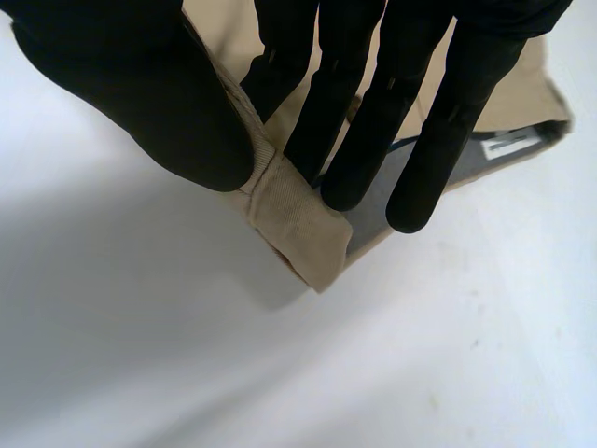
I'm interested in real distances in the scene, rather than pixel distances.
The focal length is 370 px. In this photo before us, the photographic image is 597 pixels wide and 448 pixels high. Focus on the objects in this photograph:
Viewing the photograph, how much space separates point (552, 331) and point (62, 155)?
1.171 ft

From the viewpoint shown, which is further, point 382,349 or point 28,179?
point 382,349

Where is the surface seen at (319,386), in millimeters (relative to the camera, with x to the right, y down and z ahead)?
(13, 89, 197)

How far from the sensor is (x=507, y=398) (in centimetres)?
25.3

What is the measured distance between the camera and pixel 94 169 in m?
0.173

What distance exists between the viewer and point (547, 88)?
372 millimetres

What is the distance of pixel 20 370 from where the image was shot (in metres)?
0.151

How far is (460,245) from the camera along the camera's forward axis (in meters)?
0.267

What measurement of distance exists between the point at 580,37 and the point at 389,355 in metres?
0.487

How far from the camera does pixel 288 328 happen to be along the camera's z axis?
0.644 feet

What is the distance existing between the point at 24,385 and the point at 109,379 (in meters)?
0.032

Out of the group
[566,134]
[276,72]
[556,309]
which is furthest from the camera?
[566,134]

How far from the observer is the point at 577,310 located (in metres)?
0.312

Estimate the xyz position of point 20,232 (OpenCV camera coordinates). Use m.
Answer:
(-0.118, 0.005, 0.157)

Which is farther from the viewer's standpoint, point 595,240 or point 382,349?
point 595,240

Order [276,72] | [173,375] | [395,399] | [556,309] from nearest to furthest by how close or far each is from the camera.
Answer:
[276,72], [173,375], [395,399], [556,309]

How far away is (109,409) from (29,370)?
0.037 meters

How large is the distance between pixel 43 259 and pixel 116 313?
0.039 m

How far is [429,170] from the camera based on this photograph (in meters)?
0.122

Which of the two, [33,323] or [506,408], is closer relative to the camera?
[33,323]

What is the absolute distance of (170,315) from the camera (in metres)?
0.174

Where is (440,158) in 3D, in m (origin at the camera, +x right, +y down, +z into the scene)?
(0.048, -0.021, 0.121)

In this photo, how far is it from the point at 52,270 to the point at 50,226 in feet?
0.064
